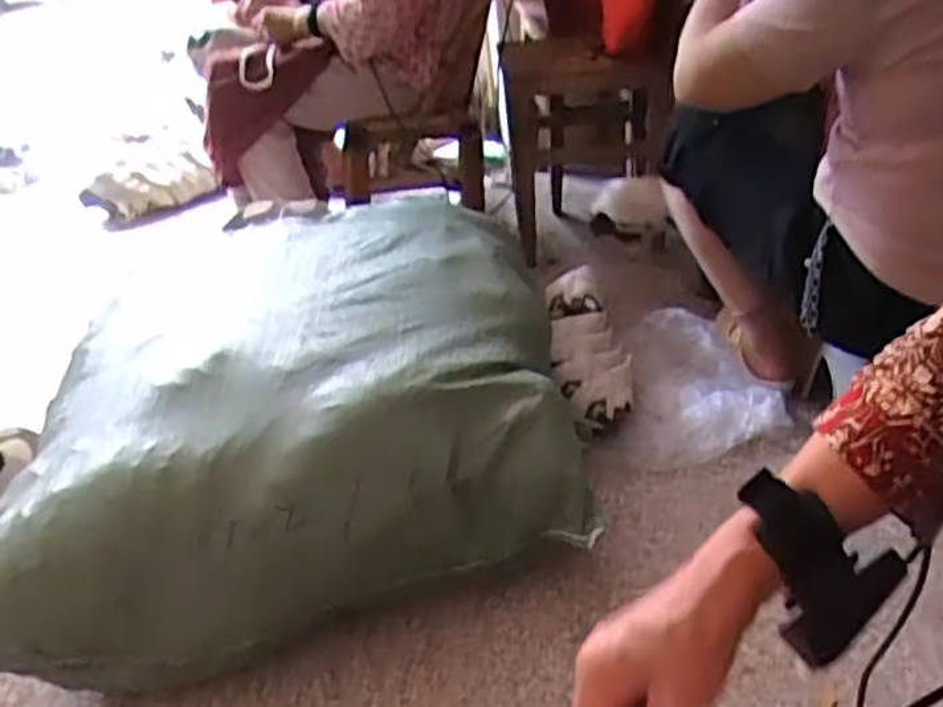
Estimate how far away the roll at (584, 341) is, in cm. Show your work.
Edges: (555, 279), (617, 419)
Real size ≈ 26.2 cm
Size in pixels = √((617 − 555)² + (419 − 279)²) = 153 px
Focal length ≈ 870 px
Distance = focal length × real size / size in pixels = 870 × 26.2 / 153 = 149.0 cm
